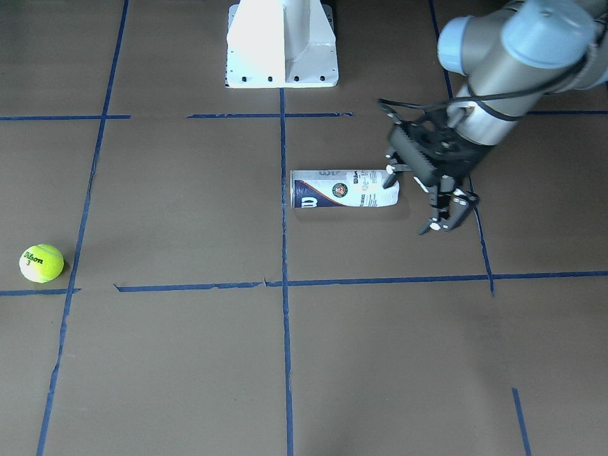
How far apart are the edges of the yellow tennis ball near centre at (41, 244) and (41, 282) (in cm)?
6.9
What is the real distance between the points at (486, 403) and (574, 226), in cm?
42.7
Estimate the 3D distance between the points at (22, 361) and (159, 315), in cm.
23.5
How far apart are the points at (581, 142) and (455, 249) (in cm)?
42.8
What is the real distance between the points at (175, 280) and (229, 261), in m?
0.11
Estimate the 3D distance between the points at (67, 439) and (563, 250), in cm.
97.1
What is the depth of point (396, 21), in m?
1.13
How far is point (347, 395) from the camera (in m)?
0.76
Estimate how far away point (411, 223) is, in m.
0.90
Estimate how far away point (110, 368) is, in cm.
75.6
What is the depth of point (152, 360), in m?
0.77
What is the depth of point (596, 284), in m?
0.86
